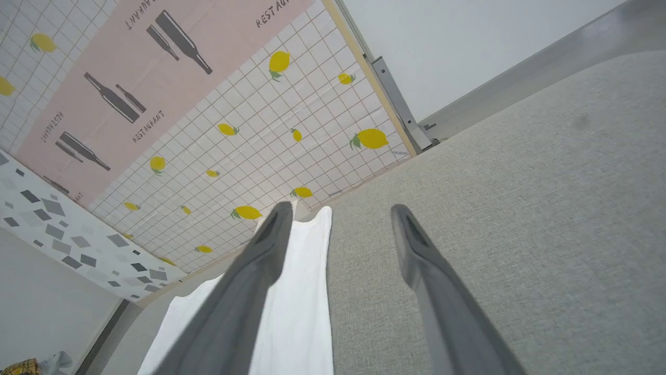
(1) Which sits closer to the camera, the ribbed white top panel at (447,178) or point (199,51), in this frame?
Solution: I can't answer that: there isn't a ribbed white top panel in the photo.
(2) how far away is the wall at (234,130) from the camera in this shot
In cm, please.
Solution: 85.0 cm
